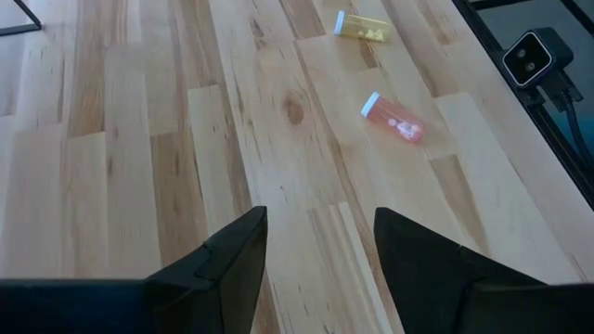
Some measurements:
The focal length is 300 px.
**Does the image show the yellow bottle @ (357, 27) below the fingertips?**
no

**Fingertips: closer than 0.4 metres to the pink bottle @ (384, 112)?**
yes

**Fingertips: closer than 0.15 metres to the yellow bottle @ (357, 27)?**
no

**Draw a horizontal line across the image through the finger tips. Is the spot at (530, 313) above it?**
no

